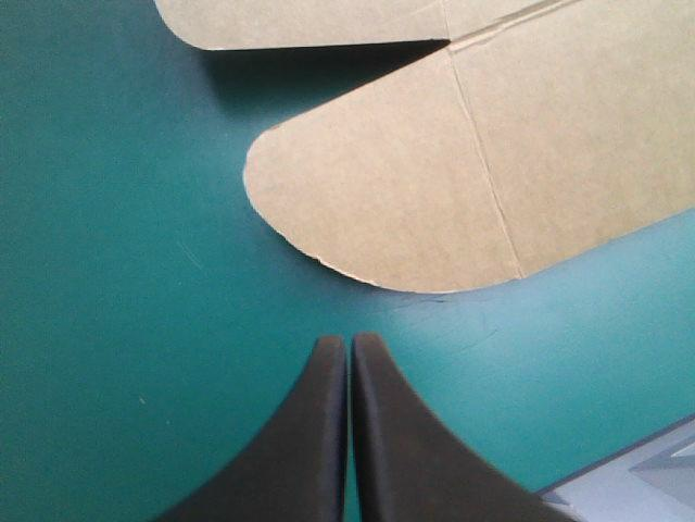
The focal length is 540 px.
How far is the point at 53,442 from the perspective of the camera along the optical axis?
0.225 m

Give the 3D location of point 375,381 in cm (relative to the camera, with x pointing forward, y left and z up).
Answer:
(9.4, -0.6, -2.6)

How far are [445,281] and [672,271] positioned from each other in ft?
0.370

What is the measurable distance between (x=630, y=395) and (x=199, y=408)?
0.185 meters

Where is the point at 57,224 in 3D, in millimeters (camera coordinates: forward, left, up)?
(235, 124, 4)

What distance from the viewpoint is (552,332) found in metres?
0.236

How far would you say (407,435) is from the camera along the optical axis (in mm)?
77

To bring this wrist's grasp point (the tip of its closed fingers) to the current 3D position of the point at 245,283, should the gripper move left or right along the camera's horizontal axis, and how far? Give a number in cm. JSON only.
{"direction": "left", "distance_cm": 4.4}

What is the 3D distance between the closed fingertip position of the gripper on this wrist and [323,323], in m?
0.115

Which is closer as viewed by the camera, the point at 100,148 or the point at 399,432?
the point at 399,432

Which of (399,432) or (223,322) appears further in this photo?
(223,322)

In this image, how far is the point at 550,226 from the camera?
20.5cm

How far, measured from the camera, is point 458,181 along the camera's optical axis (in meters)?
0.204

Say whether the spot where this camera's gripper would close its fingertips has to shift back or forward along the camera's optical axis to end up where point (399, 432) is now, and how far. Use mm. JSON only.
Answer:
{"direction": "back", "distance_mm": 42}

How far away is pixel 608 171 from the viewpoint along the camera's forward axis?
206 mm

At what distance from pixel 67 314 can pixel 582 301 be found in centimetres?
22.3

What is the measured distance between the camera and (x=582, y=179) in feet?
0.675

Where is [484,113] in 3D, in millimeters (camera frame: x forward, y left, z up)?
(204, -54, 46)

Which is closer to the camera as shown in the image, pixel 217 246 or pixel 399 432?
pixel 399 432

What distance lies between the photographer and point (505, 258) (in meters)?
0.205

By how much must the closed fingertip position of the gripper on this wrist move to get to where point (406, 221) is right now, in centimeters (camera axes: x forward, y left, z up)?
(8.3, -2.3, 3.6)

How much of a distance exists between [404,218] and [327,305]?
57 millimetres

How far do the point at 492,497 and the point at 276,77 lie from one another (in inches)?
8.47

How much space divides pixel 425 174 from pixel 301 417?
0.446 ft

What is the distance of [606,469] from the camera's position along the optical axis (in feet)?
0.760
